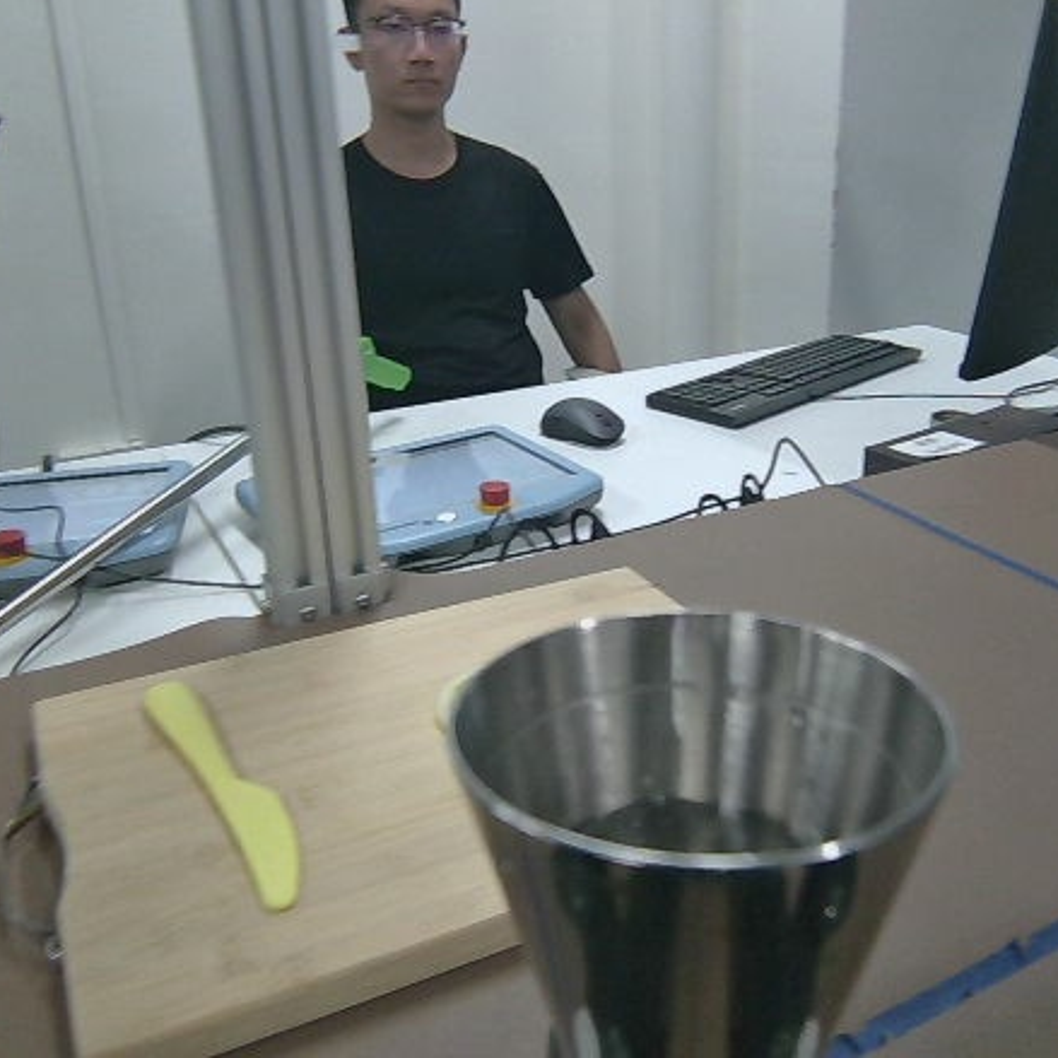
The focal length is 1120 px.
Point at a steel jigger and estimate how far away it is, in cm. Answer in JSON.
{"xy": [695, 830], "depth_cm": 16.0}
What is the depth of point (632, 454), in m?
1.234
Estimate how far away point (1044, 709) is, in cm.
55.6
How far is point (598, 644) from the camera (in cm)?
16.1
